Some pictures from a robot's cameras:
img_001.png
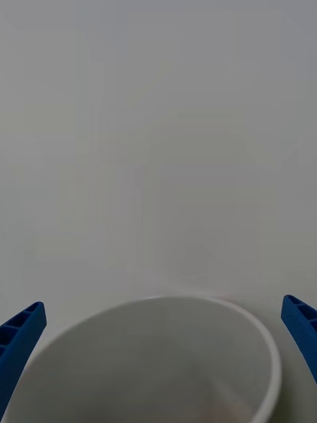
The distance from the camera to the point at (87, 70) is 32 centimetres.
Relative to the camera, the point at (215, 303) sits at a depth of 30 centimetres.
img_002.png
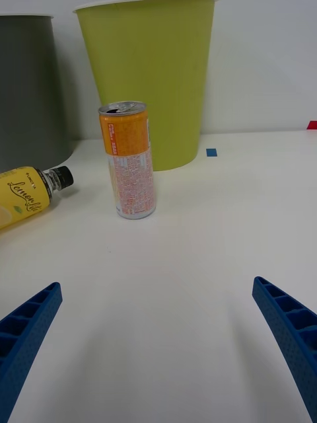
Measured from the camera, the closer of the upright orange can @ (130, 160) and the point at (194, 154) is the upright orange can @ (130, 160).
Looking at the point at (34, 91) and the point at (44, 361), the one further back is the point at (34, 91).
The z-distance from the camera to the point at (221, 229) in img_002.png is 31 centimetres.
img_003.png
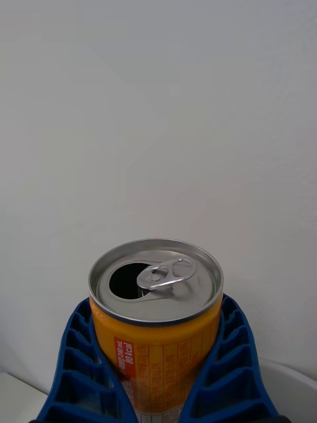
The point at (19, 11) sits 20 centimetres from the camera.
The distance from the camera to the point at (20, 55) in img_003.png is 22 centimetres.
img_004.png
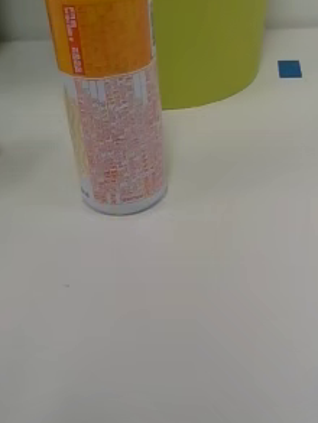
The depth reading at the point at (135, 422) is 22 centimetres.
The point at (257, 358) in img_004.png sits 24 centimetres from the camera.
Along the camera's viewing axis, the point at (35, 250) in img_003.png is 33 centimetres out.
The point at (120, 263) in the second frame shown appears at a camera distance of 27 centimetres.
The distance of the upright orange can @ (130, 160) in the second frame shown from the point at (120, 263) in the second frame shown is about 11 centimetres.
